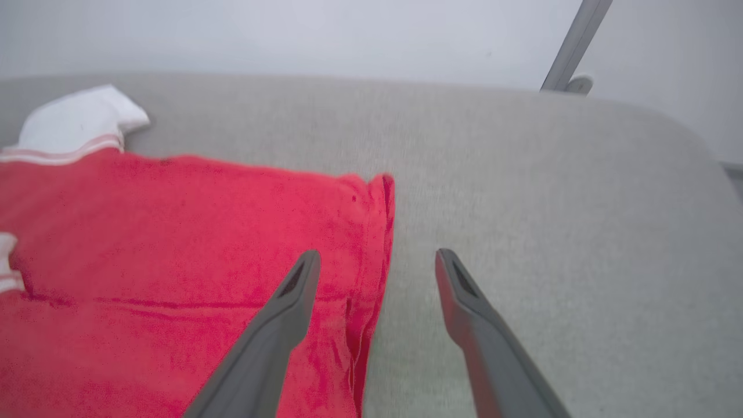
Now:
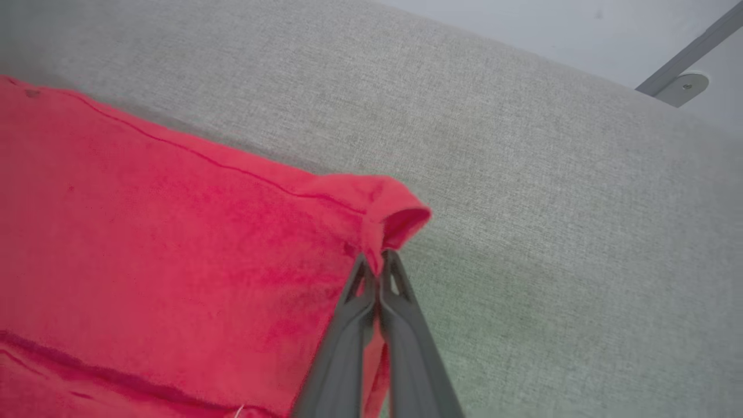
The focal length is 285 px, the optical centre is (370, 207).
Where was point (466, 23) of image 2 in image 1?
[406, 83]
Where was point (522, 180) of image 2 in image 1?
[451, 147]
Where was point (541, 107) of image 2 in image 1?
[456, 108]
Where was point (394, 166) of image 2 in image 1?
[367, 153]
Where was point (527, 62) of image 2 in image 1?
[442, 87]
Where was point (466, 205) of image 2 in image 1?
[418, 166]
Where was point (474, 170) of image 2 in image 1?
[419, 147]
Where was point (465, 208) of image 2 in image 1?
[418, 168]
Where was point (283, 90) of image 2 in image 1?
[288, 126]
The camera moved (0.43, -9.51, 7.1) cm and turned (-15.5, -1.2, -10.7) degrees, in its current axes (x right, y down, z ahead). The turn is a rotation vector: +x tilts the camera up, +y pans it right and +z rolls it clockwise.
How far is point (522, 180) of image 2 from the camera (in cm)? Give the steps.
In image 1: (451, 147)
Lens distortion: small
Corrected for the turn = (451, 147) rotated by (15.5, 1.2, 10.7) degrees = (484, 78)
Disparity in y = 78 - 180 = -102 px
Pixels from centre = 78 - 207 = -129 px
Depth = (focal length * move down - pixels from centre * move ahead) / disparity = (285 * (-9.51) - (-129) * 7.1) / (-102) = (-2710.35 - (-915.9)) / (-102) = -1794.45 / (-102) = 17.6 cm
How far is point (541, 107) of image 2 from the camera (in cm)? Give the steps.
In image 1: (456, 108)
Lens distortion: small
Corrected for the turn = (456, 108) rotated by (15.5, 1.2, 10.7) degrees = (502, 32)
Disparity in y = 32 - 107 = -75 px
Pixels from centre = 32 - 207 = -175 px
Depth = (focal length * move down - pixels from centre * move ahead) / disparity = (285 * (-9.51) - (-175) * 7.1) / (-75) = (-2710.35 - (-1242.5)) / (-75) = -1467.85 / (-75) = 19.6 cm
